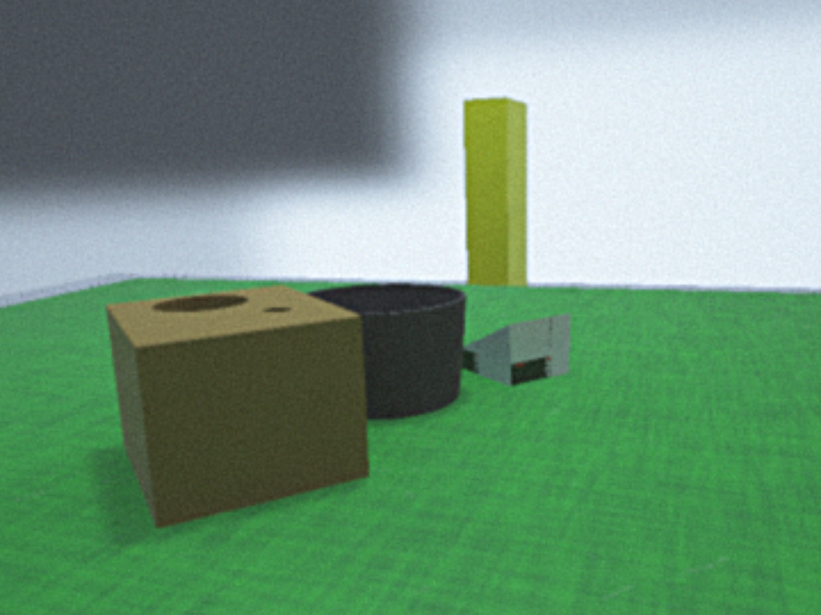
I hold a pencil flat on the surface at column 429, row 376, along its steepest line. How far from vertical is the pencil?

6°.

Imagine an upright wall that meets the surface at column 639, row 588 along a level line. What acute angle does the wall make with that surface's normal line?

0°.

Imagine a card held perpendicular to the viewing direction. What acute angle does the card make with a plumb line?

11°.

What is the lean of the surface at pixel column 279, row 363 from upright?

0°.

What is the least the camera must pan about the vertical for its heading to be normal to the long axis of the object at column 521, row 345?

59°.

